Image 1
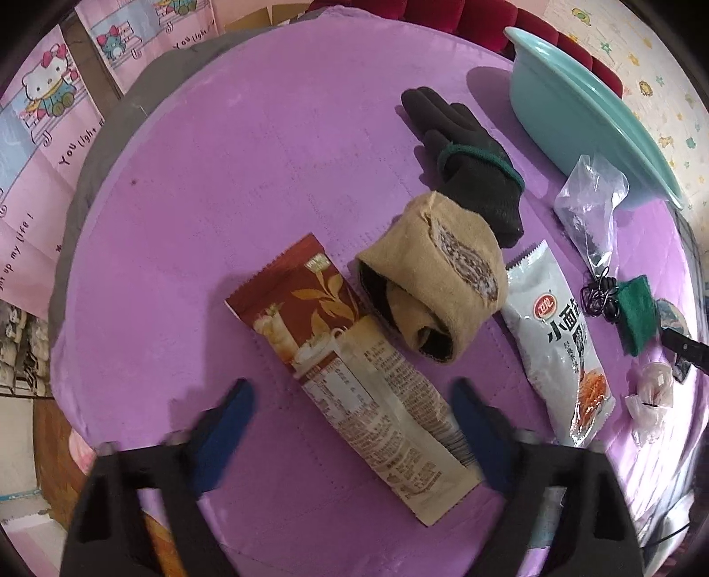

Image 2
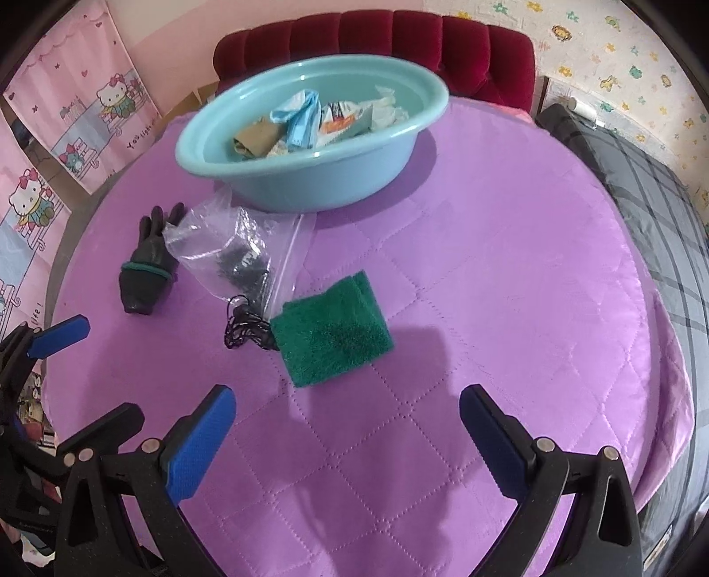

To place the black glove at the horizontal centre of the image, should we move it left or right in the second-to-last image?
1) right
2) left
2)
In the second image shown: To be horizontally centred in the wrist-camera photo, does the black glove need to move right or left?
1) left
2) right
2)
